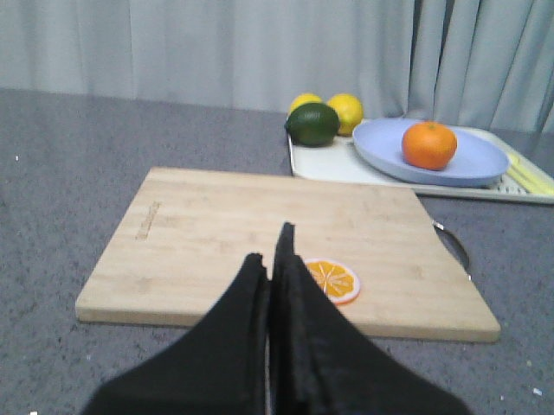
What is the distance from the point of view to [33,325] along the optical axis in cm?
31.5

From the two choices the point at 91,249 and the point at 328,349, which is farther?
the point at 91,249

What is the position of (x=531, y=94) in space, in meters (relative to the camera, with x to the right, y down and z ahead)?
(0.498, -0.184, 0.843)

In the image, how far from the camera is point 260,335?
92 millimetres

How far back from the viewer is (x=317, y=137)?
0.658 meters

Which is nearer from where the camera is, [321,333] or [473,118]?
[321,333]

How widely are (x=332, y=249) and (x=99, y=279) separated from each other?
0.675 feet

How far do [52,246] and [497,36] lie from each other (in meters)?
0.787

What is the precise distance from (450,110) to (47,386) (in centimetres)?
80.6

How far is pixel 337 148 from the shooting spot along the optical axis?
27.09 inches

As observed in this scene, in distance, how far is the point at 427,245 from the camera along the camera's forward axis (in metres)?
0.429

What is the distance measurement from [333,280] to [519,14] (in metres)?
0.671

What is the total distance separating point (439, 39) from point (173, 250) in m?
0.644

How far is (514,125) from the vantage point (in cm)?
87.1

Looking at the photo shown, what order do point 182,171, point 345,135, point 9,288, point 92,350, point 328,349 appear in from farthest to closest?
point 345,135, point 182,171, point 9,288, point 92,350, point 328,349

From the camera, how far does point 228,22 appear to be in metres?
0.757

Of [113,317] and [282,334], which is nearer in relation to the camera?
[282,334]

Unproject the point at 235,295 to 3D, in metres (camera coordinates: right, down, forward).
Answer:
(-0.010, 0.024, 0.096)

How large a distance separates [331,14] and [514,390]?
0.637 metres

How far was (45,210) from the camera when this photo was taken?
1.488 feet

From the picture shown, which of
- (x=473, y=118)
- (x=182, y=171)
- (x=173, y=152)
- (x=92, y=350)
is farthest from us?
(x=473, y=118)

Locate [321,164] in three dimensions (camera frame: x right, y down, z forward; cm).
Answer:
(6.5, -3.5, 62.7)

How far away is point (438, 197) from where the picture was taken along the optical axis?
567mm
